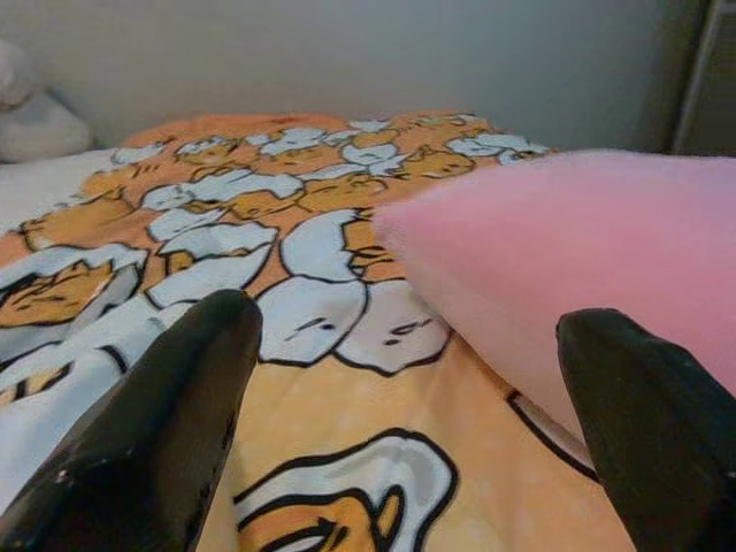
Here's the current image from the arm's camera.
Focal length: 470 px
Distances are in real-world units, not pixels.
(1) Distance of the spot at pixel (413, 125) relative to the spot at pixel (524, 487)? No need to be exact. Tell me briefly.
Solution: Estimated: 86 cm.
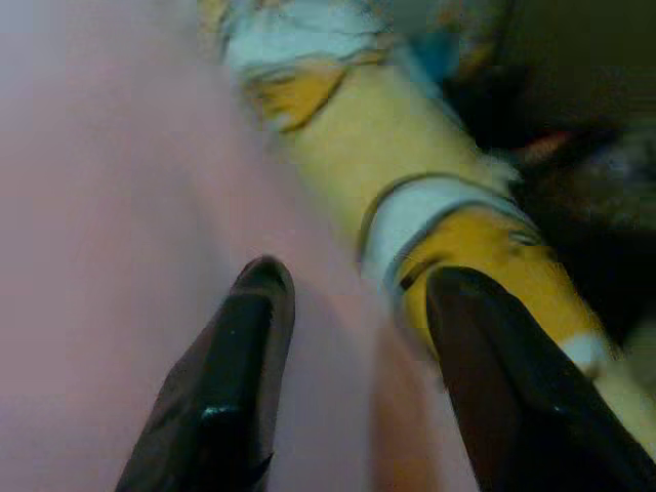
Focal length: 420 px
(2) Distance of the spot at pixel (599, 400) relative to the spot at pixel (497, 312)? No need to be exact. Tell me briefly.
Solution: Estimated: 2 cm.
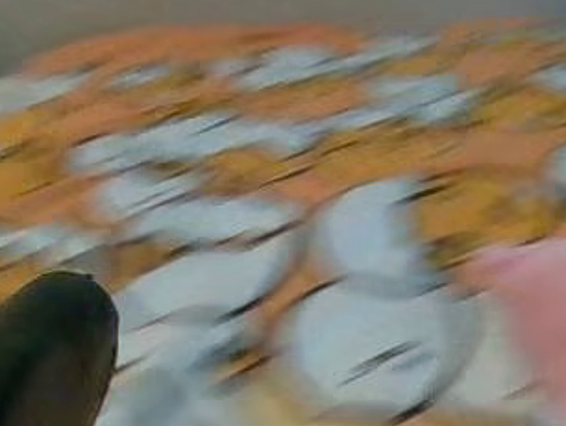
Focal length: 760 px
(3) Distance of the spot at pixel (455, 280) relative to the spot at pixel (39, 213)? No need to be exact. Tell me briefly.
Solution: Estimated: 35 cm.
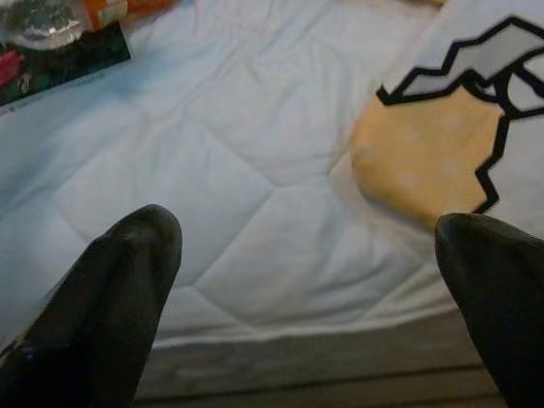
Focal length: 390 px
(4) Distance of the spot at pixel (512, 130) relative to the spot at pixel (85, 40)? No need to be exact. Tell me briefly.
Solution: Estimated: 34 cm.
